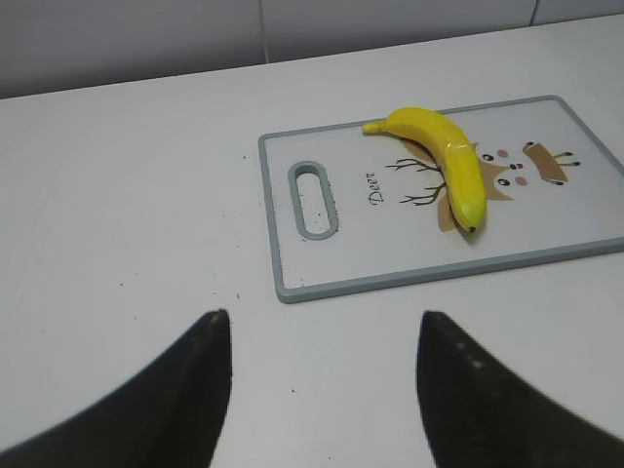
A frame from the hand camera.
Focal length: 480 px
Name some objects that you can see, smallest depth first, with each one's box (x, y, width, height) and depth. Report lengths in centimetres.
1. white cutting board: [259, 97, 365, 205], 47.6 cm
2. yellow banana: [363, 107, 124, 125], 47.9 cm

